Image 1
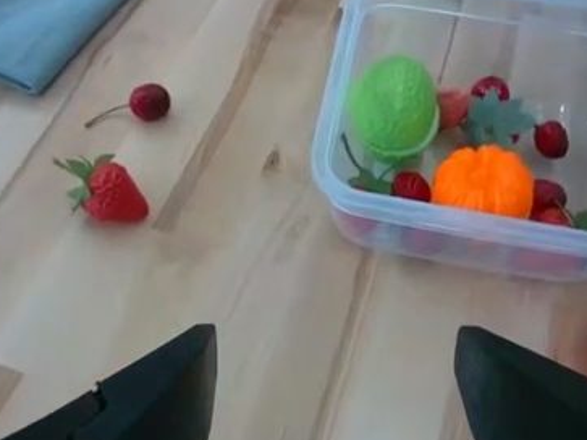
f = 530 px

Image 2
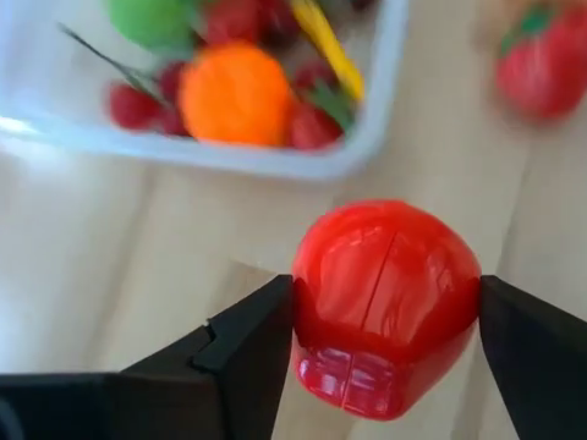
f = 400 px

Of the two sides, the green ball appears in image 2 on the left.
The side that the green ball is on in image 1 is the right.
